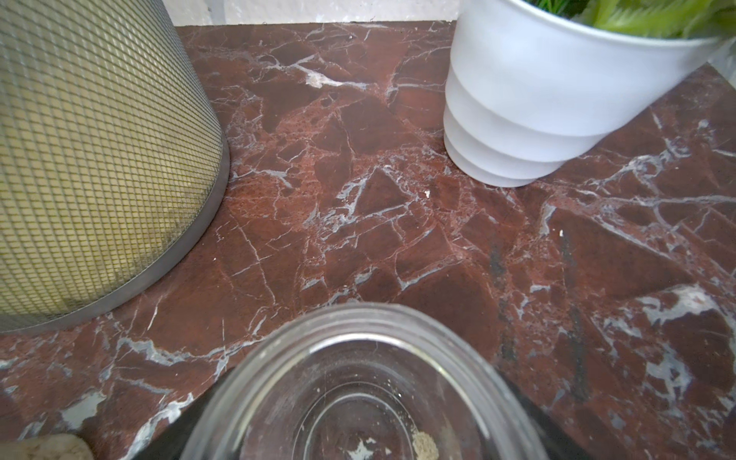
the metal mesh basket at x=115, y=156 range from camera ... 121 millimetres
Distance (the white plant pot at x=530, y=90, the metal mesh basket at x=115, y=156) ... 204 millimetres
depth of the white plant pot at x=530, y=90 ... 131 millimetres
